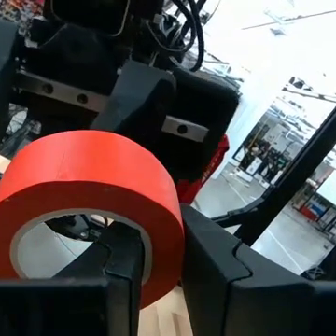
quick check: the surface at <251, 107> or the surface at <160, 180> closer to cam?
The surface at <160, 180>.

What depth does the camera see the surface at <34, 73> at?
7 inches.

Note to self: check how much farther the surface at <83, 46> is from the camera than the surface at <58, 186>.
4 inches.

